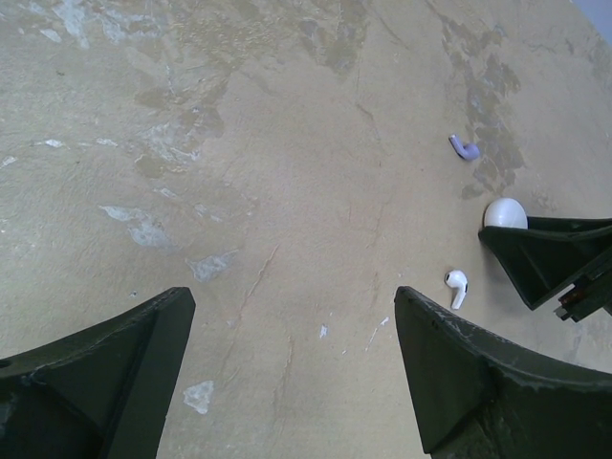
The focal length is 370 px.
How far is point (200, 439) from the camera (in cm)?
20.0
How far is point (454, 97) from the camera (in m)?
0.339
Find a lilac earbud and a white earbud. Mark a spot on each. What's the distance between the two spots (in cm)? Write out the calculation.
Lilac earbud: at (469, 152), depth ≈ 33.0 cm
White earbud: at (455, 279), depth ≈ 30.7 cm
Gap in the image plane ≈ 11.2 cm
Depth gap = 33.0 - 30.7 = 2.3 cm
Total distance = √(gap in the image plane² + depth gap²) = √(11.2² + 2.3²) = 11.4 cm
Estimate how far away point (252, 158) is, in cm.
22.9
